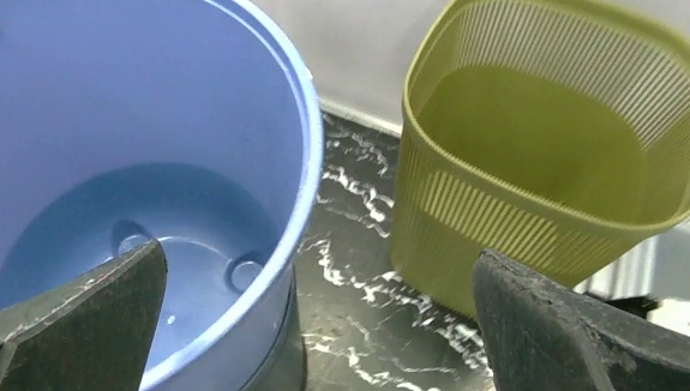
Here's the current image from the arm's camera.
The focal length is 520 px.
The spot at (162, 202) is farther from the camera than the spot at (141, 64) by 4 inches.
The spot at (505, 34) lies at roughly 21 inches from the camera.
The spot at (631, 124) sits 21 inches from the camera.
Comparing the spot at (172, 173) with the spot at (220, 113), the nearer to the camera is the spot at (220, 113).
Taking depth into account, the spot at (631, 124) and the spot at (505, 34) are 6 inches apart.
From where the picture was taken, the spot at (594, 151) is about 23 inches away.
